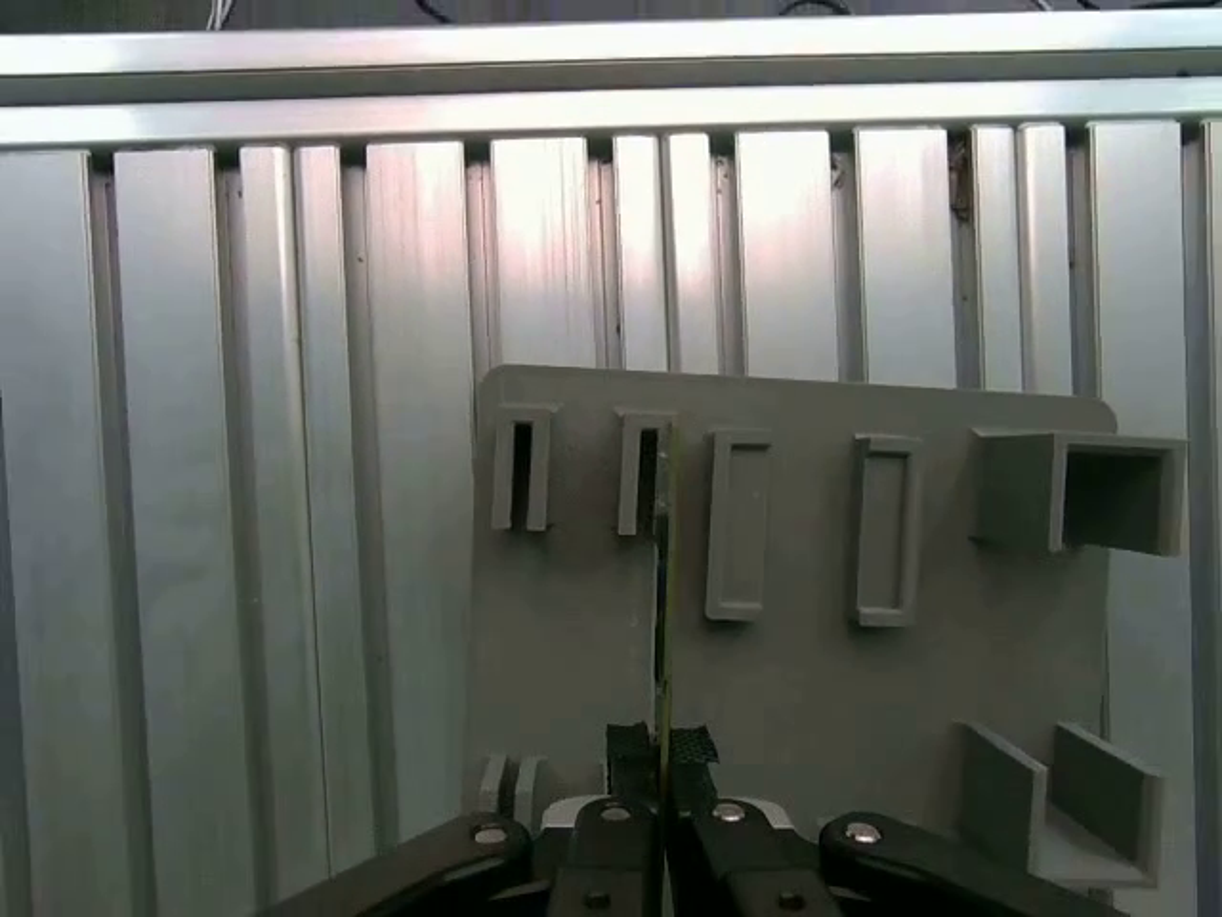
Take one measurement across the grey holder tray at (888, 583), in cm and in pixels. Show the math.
Physical size ≈ 20.4 cm
Edges: (473, 599), (1102, 643)
Size in pixels = √((1102 − 473)² + (643 − 599)²) = 631 px
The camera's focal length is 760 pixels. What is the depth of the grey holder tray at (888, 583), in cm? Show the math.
Depth = focal length × physical size / size in pixels = 760 × 20.4 / 631 = 24.6 cm
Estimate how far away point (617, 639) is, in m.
0.24
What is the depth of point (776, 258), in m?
0.25
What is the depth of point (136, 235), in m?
0.24
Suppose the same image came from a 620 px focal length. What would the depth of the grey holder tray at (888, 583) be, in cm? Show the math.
Depth = focal length × physical size / size in pixels = 620 × 20.4 / 631 = 20.0 cm
